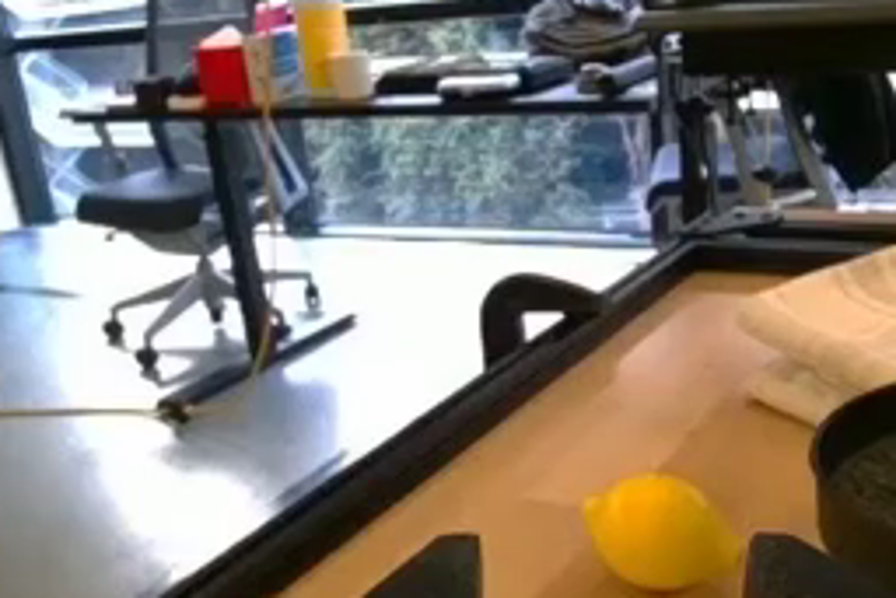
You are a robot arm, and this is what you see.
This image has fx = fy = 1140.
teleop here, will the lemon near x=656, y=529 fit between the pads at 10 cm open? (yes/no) Yes.
